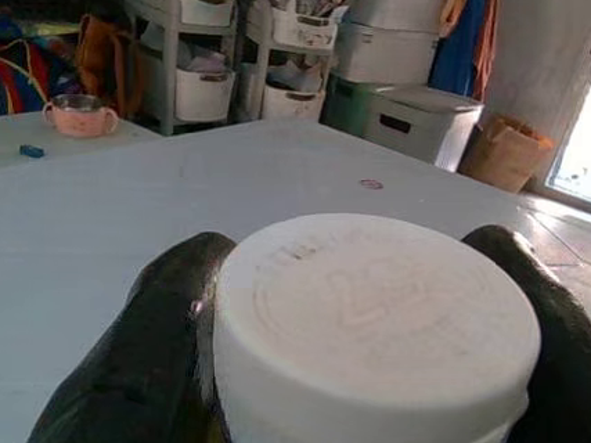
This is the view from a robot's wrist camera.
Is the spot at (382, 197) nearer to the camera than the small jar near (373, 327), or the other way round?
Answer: The small jar near (373, 327)
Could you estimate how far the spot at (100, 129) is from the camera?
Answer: Roughly 46.9 inches
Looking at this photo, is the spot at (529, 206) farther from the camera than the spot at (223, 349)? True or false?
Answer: True
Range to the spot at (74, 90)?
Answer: Roughly 56.7 inches
